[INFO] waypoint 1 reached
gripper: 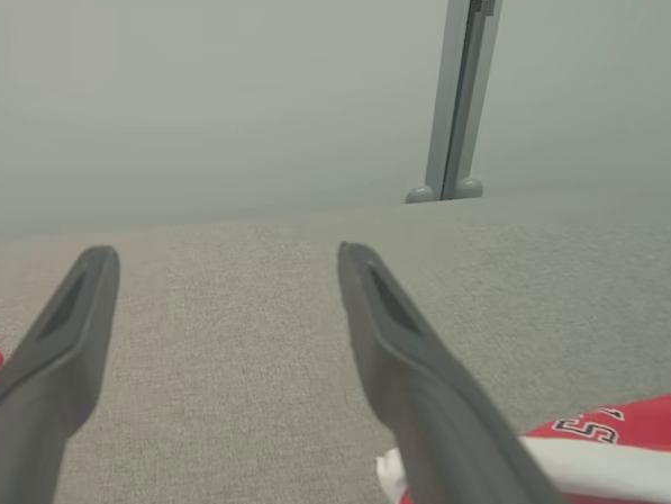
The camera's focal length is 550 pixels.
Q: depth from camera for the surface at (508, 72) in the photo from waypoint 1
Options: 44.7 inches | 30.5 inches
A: 30.5 inches
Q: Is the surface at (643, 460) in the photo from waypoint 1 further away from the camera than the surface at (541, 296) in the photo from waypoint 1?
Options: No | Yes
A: No
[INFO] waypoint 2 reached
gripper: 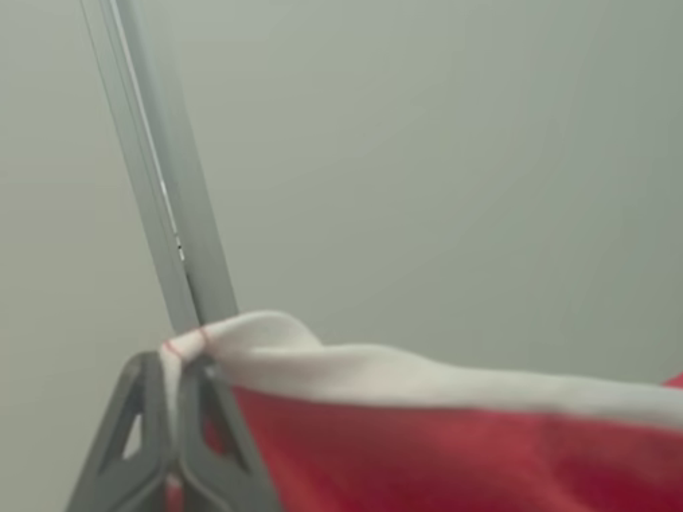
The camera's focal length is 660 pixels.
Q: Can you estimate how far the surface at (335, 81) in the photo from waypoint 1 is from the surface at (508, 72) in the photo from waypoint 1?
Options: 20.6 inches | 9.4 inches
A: 9.4 inches
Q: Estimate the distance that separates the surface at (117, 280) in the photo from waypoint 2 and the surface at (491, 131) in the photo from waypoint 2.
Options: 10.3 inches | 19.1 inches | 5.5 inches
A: 19.1 inches
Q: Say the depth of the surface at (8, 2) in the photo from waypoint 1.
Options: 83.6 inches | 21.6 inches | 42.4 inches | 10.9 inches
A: 21.6 inches
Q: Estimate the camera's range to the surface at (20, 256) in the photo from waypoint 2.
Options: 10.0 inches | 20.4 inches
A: 20.4 inches
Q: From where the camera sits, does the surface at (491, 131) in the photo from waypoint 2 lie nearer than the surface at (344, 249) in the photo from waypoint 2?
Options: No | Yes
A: No
